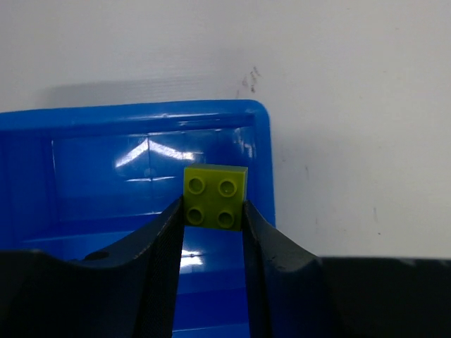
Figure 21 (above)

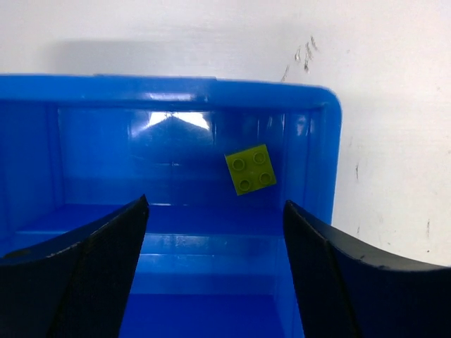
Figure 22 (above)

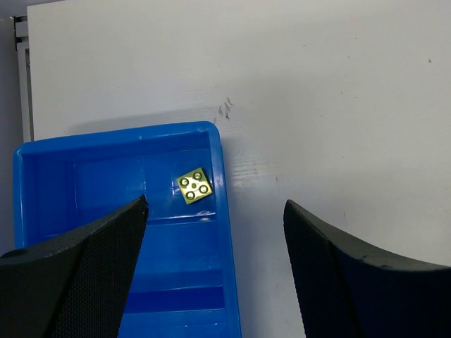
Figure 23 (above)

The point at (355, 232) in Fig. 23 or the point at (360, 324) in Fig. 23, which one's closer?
point at (360, 324) in Fig. 23
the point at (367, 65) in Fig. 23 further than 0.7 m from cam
no
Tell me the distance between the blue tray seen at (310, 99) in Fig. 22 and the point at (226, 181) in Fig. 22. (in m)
0.108
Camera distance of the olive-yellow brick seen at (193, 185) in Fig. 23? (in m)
0.305
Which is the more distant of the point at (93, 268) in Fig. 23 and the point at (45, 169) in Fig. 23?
point at (45, 169) in Fig. 23
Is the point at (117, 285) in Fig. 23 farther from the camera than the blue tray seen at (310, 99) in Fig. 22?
no
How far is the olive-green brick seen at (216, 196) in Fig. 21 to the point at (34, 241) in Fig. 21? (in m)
0.164
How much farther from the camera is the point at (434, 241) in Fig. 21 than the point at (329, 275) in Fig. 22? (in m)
0.211
